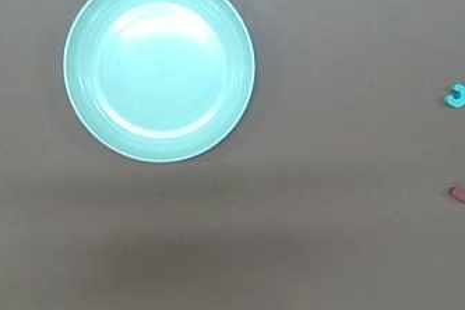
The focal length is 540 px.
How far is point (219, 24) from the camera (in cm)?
56.7
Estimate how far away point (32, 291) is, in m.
0.620
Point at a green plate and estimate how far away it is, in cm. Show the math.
Pixel: (158, 66)
Edge pixels: (63, 67), (254, 67)
Size in the image = 254 - 63 = 191 px
Physical size ≈ 19.8 cm
Distance = focal length · physical size / size in the image = 540 · 19.8 / 191 = 56.0 cm
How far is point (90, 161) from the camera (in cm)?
59.8
